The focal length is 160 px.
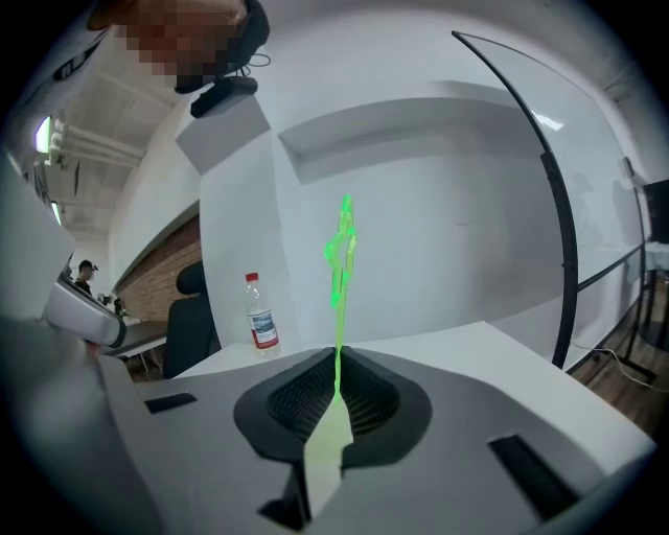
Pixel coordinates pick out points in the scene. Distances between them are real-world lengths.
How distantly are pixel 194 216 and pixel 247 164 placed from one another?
24.52 inches

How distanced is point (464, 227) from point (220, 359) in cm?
89.7

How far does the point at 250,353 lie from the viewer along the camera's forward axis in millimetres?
383

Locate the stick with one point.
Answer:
(340, 261)

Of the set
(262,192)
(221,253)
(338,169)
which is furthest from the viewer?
(338,169)

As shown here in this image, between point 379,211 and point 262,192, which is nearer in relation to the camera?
point 262,192

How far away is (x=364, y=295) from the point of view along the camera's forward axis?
22.00 inches

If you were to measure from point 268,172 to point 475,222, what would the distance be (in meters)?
0.728

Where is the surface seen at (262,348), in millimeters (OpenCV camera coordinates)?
(-177, 201, 333)

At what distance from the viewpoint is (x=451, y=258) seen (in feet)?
1.590

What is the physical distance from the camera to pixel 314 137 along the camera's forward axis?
1.664 ft

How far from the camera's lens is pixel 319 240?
0.591 meters

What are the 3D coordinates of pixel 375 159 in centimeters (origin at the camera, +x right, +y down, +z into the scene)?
(14.9, -40.5, 53.0)

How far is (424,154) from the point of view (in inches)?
19.14

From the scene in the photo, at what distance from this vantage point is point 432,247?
499mm

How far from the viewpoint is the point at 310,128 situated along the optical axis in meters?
0.457

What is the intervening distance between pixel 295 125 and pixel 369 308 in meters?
0.705

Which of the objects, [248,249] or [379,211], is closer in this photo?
[248,249]
